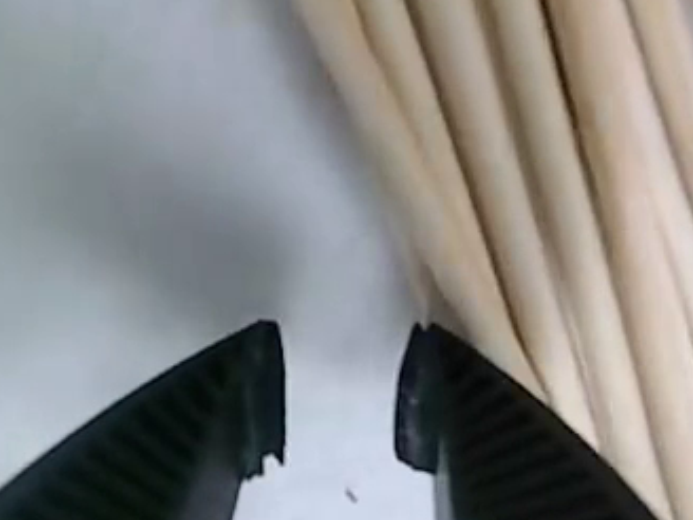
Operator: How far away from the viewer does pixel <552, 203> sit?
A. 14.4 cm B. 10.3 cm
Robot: A
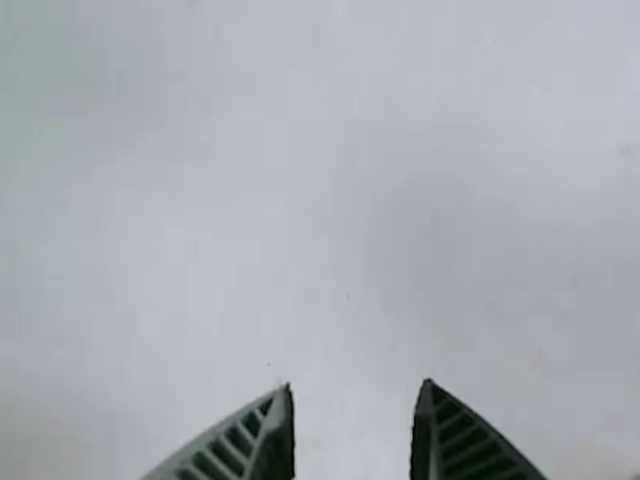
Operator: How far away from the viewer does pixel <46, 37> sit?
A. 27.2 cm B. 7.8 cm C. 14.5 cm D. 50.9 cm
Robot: A
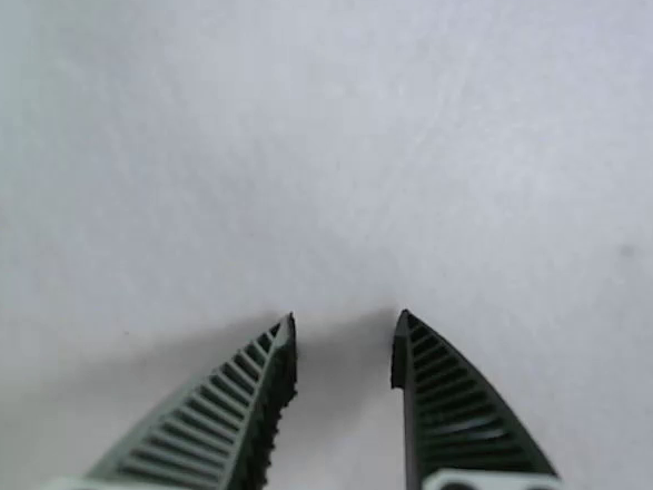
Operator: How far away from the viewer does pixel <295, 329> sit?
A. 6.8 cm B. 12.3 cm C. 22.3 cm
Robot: B
